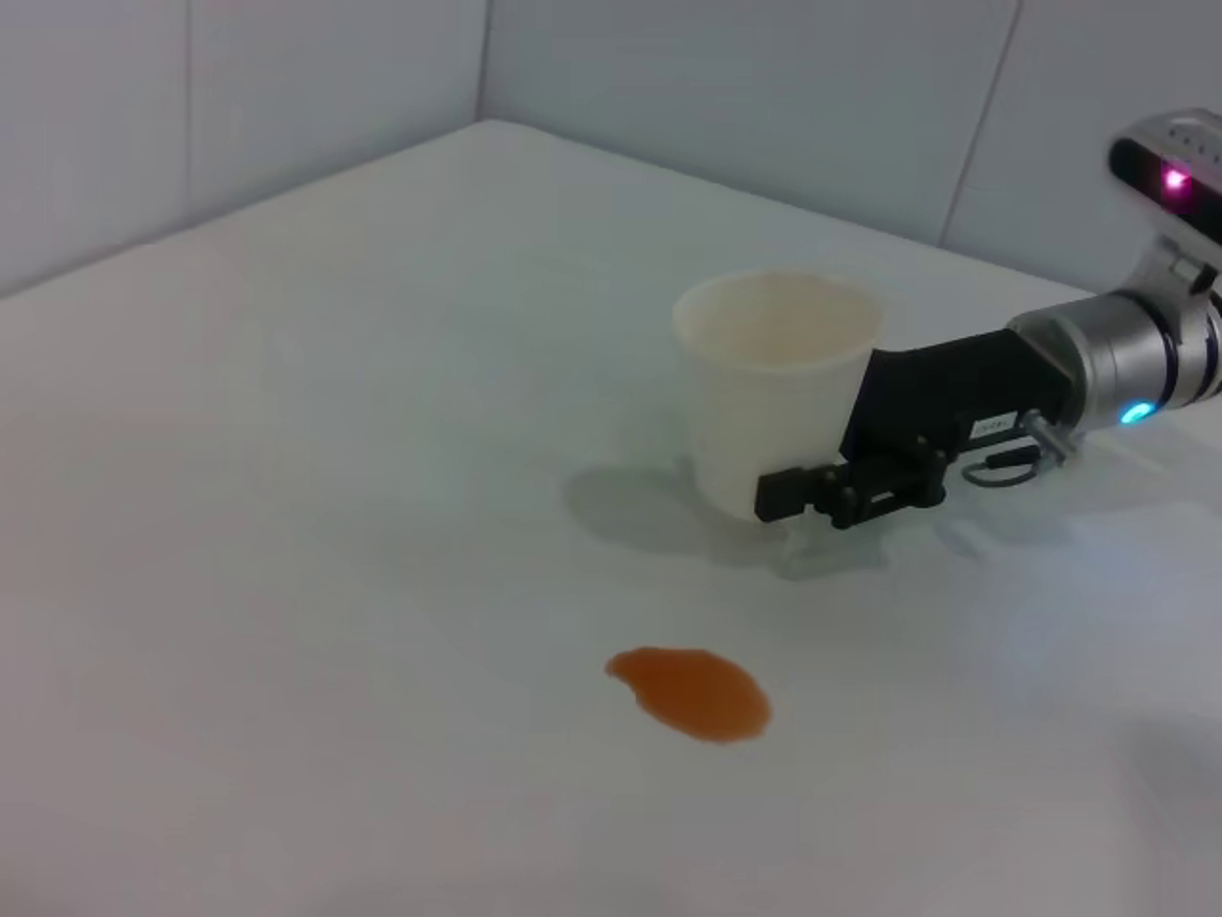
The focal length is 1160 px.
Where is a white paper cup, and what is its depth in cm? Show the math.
Location: (778, 342)
Opposite edges: (687, 405), (859, 382)
Size in pixels = √((859 − 687)² + (405 − 382)²) = 174 px
Real size ≈ 6.4 cm
Distance from the camera = focal length × real size ÷ size in pixels = 1160 × 6.4 ÷ 174 = 42.7 cm
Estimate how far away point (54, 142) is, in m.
0.524
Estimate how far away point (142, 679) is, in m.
0.338
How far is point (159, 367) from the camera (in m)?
0.493
